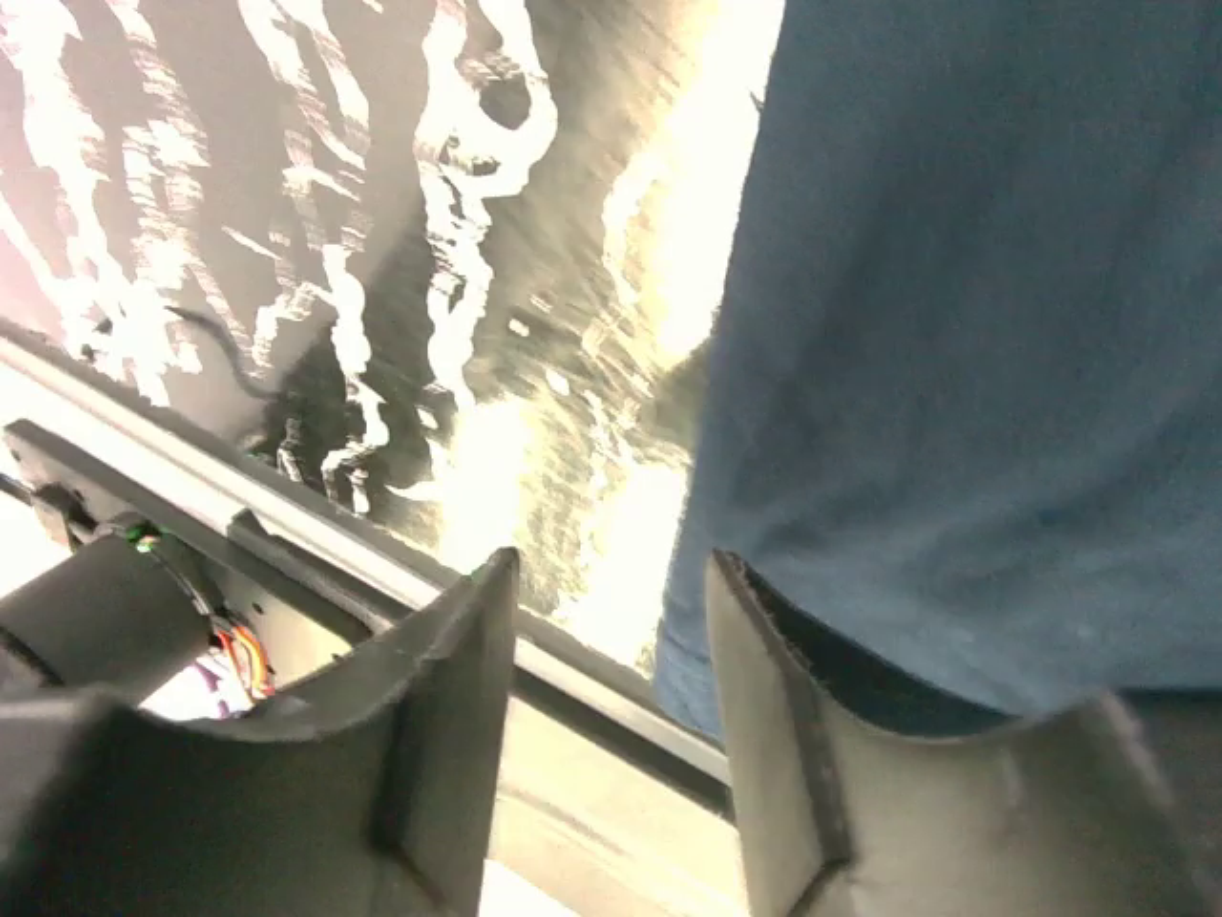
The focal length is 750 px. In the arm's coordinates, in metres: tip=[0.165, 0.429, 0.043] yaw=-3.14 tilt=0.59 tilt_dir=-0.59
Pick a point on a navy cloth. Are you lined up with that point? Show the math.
Navy cloth: pixel (961, 425)
Where the gripper would land: (679, 485)
Offset right in the picture ≈ 0.055 m
Offset up in the picture ≈ 0.030 m
Picture right, in the arm's axes = (cos(yaw), sin(yaw)) = (cos(-3.14), sin(-3.14)) = (-1.000, -0.002)
Picture up, in the arm's axes = (-sin(yaw), cos(yaw)) = (0.002, -1.000)
Move = offset right · picture right + offset up · picture up = 0.055 · (-1.000, -0.002) + 0.030 · (0.002, -1.000) = (-0.055, -0.030) m
Target = tip + move = (0.165, 0.429) + (-0.055, -0.030) = (0.110, 0.399) m
Length of the move = √((-0.055)² + (-0.030)²) = 0.063 m
Lined up (within 0.02 m)? 0.063 ≥ 0.02, so no
